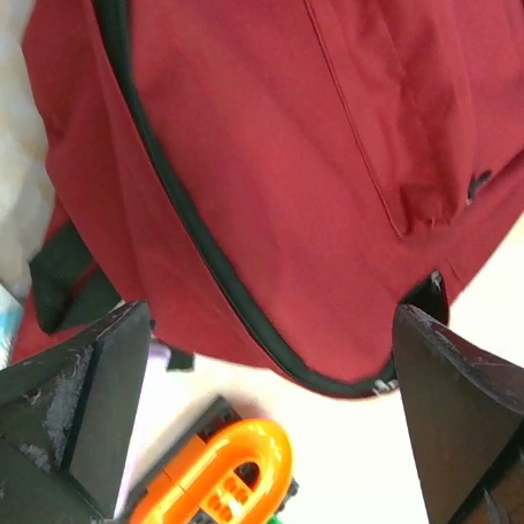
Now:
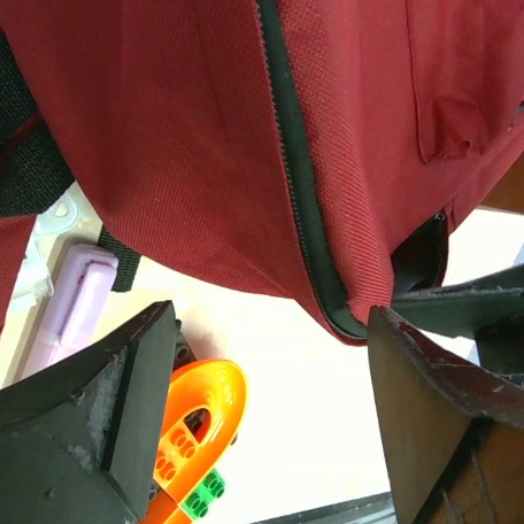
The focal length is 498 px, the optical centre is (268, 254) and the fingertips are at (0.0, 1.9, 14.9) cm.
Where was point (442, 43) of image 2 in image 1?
[393, 147]
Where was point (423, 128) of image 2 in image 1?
[393, 211]
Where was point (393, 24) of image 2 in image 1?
[342, 144]
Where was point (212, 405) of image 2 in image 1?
[261, 458]
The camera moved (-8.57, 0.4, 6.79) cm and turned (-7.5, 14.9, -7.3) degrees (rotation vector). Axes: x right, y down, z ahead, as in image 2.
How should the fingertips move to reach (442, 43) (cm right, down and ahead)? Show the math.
In image 1: (393, 147)
Lens distortion: small
Corrected for the turn = (393, 147) rotated by (7.5, -14.9, 7.3) degrees = (280, 90)
Disparity in x = 280 − 442 = -162 px
Pixels from centre = 280 − 268 = 12 px
Depth = (focal length × move right − pixels from centre × move ahead) / disparity = (498 × (-8.57) − 12 × 6.79) / (-162) = (-4267.86 − 81.48) / (-162) = -4349.34 / (-162) = 26.8 cm
Right of the camera = (x − centre x) × depth / focal length = (442 − 268) × 26.8 / 498 = 9.4 cm
Down from the camera = (y − centre y) × depth / focal length = (43 − 254) × 26.8 / 498 = -11.4 cm
Offset = (right, down, depth) − fingertips = (9.4, -11.4, 26.8) − (0.0, 1.9, 14.9) = (9.4, -13.3, 11.9) cm
Between the fingers? no
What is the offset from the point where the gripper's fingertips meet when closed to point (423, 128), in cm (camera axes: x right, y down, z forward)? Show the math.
In image 1: (393, 211)
Lens distortion: small
Corrected for the turn = (393, 211) rotated by (7.5, -14.9, 7.3) degrees = (271, 154)
Disparity in x = 271 − 423 = -152 px
Pixels from centre = 271 − 268 = 3 px
Depth = (focal length × move right − pixels from centre × move ahead) / disparity = (498 × (-8.57) − 3 × 6.79) / (-152) = (-4267.86 − 20.37) / (-152) = -4288.23 / (-152) = 28.2 cm
Right of the camera = (x − centre x) × depth / focal length = (423 − 268) × 28.2 / 498 = 8.8 cm
Down from the camera = (y − centre y) × depth / focal length = (128 − 254) × 28.2 / 498 = -7.1 cm
Offset = (right, down, depth) − fingertips = (8.8, -7.1, 28.2) − (0.0, 1.9, 14.9) = (8.8, -9.0, 13.3) cm
Between the fingers? no
